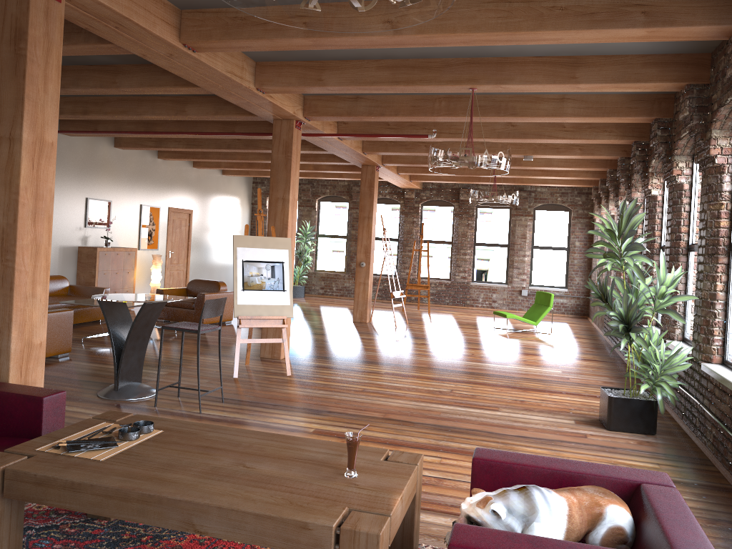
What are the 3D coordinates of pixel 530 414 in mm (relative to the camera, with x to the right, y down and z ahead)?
(1576, 1624, 6085)

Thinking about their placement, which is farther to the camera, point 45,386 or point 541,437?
point 45,386

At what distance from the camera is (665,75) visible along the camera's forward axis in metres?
5.65

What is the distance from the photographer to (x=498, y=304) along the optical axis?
1648 cm

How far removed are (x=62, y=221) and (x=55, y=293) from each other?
135cm

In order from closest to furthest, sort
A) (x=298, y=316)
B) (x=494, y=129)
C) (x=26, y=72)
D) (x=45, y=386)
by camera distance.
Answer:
(x=26, y=72) < (x=45, y=386) < (x=494, y=129) < (x=298, y=316)

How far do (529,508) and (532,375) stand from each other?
585cm

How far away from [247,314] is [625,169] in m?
6.33

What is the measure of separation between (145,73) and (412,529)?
19.1ft

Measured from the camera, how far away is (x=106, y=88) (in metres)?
7.13

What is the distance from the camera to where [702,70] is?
5.57 m

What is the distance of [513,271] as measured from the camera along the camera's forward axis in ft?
53.8

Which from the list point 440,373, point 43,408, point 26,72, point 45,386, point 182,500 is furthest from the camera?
point 440,373

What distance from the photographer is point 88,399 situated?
5.71 meters

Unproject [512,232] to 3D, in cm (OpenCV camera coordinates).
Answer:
(382, -33, 1645)

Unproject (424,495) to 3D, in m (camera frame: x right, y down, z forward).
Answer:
(0.37, 1.56, 3.95)

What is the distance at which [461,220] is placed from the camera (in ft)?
54.9

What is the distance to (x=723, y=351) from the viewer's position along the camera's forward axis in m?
5.39

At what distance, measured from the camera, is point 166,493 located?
242cm

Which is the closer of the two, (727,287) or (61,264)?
(727,287)

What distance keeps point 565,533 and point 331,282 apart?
15.3 m

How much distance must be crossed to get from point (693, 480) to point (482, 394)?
256 centimetres

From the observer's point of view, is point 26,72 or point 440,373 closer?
point 26,72
